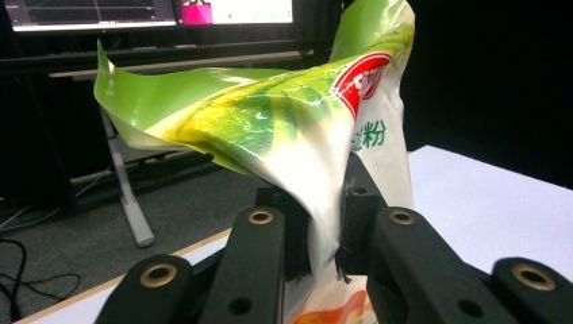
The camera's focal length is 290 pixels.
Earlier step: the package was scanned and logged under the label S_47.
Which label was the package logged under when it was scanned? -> The package was logged under the label S_47.
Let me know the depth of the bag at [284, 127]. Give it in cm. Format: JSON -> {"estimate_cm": 8.9}
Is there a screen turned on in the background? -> Yes, a lit screen is visible at the top of the photo.
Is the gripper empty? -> No, the gripper is holding a plastic package.
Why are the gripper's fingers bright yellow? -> They aren't yellow; they're black.
